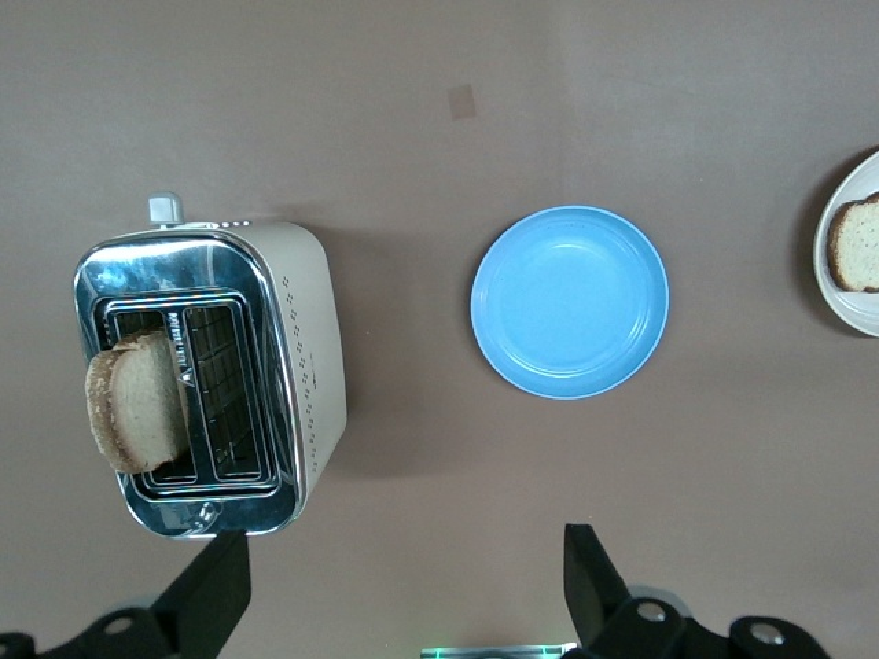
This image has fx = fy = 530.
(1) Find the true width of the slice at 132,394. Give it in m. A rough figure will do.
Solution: 0.07 metres wide.
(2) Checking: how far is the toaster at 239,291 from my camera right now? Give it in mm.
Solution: The camera is 379 millimetres from the toaster at 239,291.
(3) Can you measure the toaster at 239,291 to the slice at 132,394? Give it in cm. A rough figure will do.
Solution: approx 10 centimetres
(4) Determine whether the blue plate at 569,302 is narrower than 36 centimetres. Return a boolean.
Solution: true
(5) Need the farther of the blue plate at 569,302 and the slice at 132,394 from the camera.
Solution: That would be the blue plate.
